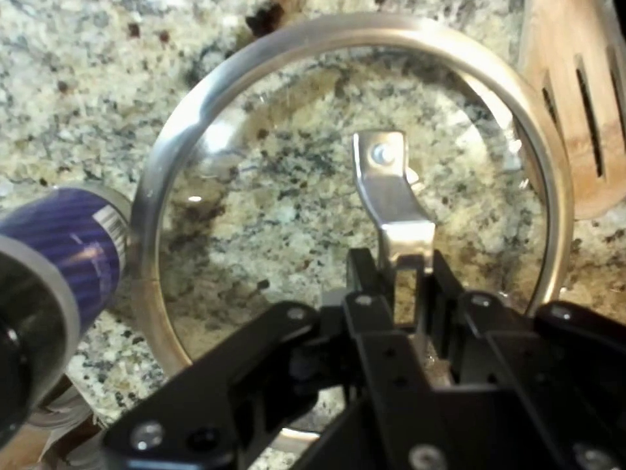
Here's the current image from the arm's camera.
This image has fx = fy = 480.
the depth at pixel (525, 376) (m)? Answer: 0.091 metres.
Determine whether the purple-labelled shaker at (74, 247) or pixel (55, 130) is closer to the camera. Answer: The purple-labelled shaker at (74, 247).
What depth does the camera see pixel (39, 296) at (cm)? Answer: 10.7 centimetres.
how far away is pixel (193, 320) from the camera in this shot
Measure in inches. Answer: 8.0 inches.
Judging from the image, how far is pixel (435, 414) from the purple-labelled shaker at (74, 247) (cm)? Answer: 10.4 centimetres.
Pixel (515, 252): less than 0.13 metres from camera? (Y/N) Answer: N.
